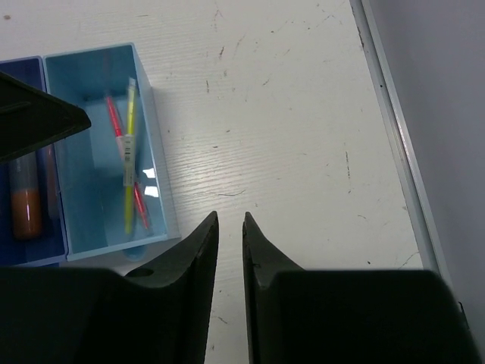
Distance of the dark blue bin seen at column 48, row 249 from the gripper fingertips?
It's 8.8 in.
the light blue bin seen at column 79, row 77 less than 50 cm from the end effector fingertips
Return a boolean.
True
